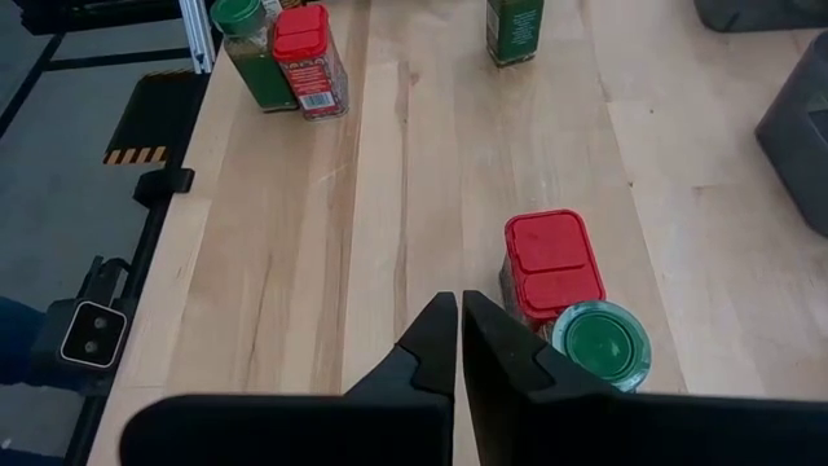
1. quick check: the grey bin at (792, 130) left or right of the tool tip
Right
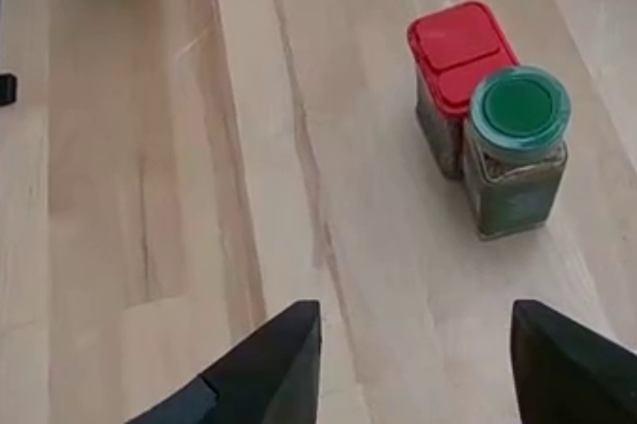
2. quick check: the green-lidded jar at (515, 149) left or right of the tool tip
Right
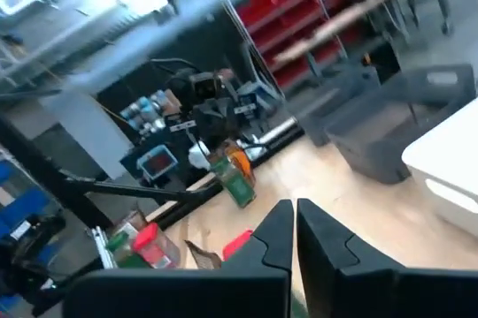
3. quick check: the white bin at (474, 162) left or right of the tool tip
Right
